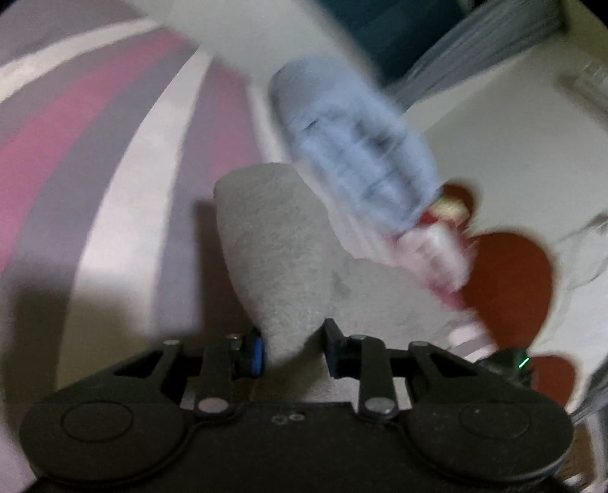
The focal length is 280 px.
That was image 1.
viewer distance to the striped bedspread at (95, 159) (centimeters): 17
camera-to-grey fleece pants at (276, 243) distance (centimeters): 16
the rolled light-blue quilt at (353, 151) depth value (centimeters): 66
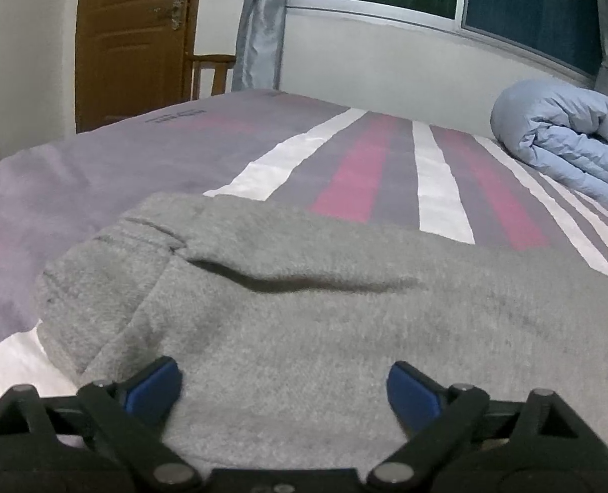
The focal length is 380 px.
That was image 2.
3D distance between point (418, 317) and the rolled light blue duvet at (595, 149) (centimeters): 89
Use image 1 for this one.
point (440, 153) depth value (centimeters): 156
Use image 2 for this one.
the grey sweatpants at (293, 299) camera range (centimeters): 19
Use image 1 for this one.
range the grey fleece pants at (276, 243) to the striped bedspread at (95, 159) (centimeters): 17
